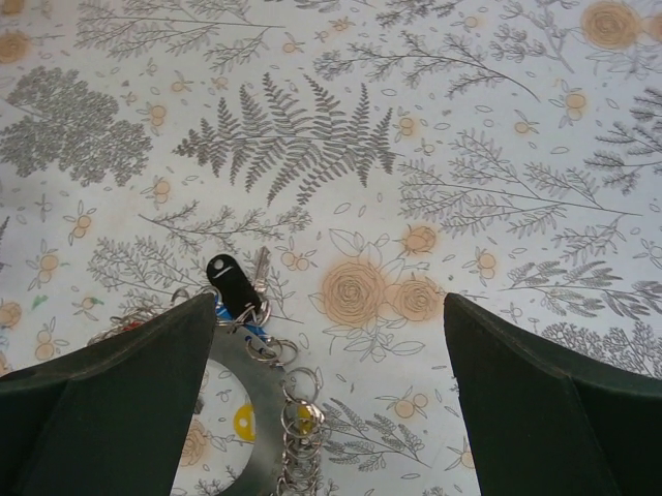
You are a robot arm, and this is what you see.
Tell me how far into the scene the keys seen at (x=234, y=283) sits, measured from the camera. 0.26 metres
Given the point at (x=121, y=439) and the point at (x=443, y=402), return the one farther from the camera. the point at (x=443, y=402)
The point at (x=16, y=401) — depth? 0.06 metres
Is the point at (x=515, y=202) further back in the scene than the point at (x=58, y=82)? no
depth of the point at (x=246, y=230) 0.28 metres
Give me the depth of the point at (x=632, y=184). 0.26 metres
